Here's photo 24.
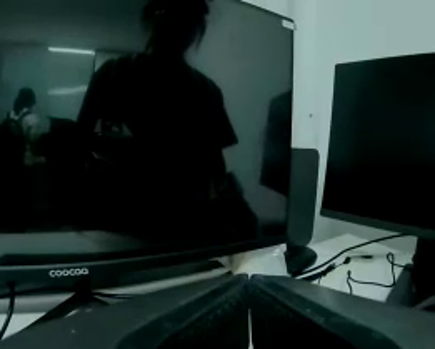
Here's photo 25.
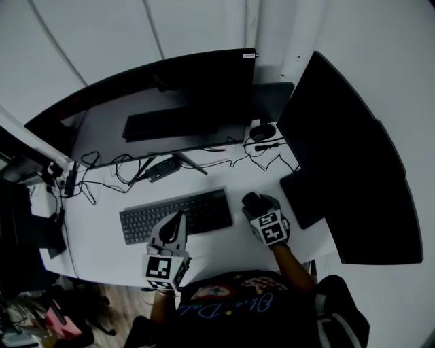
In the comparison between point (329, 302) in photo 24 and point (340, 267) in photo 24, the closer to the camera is point (329, 302) in photo 24.
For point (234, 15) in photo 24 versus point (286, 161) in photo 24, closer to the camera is point (234, 15) in photo 24.
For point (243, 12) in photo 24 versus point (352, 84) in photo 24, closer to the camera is point (243, 12) in photo 24.
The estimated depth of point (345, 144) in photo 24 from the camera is 453 millimetres.
